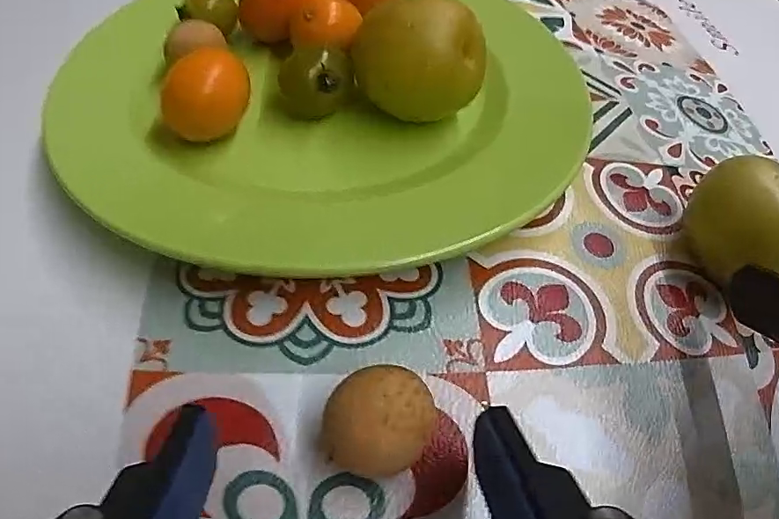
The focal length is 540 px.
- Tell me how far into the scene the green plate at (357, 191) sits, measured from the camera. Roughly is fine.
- About 18 centimeters.
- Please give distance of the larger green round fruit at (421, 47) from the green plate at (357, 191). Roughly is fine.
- Around 5 centimeters.
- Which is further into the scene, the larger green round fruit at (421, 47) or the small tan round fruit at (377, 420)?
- The larger green round fruit is farther.
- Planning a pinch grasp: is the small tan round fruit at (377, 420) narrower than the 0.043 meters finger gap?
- yes
